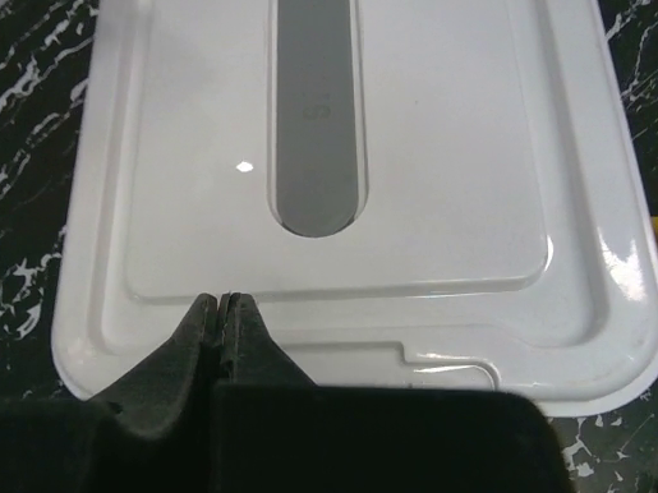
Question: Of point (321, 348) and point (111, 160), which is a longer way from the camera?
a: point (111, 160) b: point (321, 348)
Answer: a: point (111, 160)

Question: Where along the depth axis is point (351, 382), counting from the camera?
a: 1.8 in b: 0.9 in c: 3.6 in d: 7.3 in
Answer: d: 7.3 in

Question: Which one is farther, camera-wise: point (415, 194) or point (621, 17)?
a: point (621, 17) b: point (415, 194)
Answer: a: point (621, 17)

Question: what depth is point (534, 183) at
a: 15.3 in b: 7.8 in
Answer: b: 7.8 in

